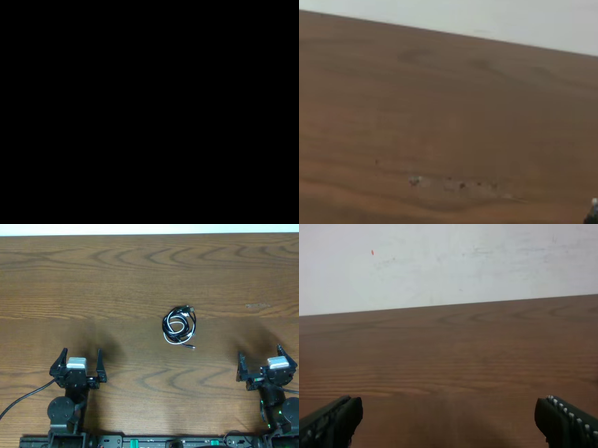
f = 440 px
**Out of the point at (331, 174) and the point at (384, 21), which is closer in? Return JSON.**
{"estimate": "point at (331, 174)"}

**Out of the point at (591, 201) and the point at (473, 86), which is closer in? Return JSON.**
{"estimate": "point at (591, 201)"}

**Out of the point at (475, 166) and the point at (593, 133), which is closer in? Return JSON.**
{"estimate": "point at (475, 166)"}

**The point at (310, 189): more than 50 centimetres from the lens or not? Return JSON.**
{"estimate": false}

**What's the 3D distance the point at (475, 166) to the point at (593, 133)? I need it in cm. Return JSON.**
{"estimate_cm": 14.9}

